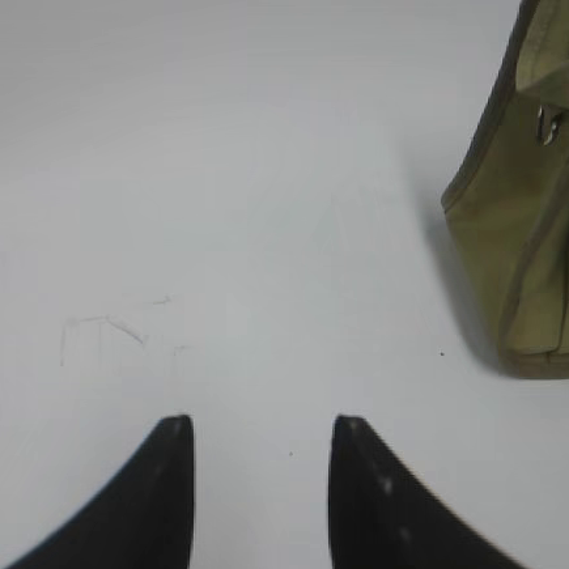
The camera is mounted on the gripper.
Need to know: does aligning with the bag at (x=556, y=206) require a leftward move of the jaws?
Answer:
Nope
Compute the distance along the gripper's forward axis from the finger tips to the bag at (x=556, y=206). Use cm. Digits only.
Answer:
23.2
